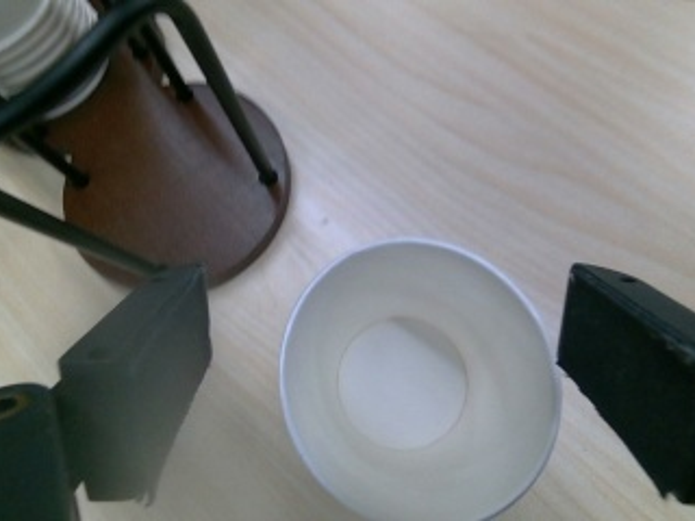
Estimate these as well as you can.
range offset the spot at 507,107 behind the spot at 133,359	16.3 centimetres
range offset the spot at 11,374 behind the spot at 570,324	11.3 centimetres
camera-to-cup at 420,380 distance	19.6 centimetres
depth to the spot at 268,148	21.8 centimetres
true distance the spot at 570,324 to the cup at 420,380	10.8 centimetres
measured depth of the spot at 509,131	22.4 centimetres
the spot at 550,55 distance from lens	23.4 centimetres
